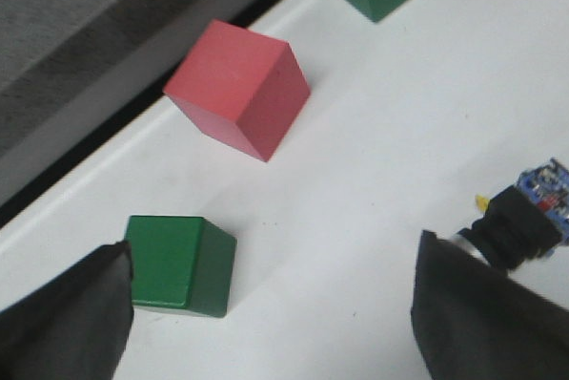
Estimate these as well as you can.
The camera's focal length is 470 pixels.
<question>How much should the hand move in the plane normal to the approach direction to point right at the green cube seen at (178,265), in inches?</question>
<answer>You'd move 1.8 inches to the left and 2.4 inches down.</answer>
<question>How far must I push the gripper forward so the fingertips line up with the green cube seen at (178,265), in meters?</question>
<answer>It's 0.111 meters.</answer>
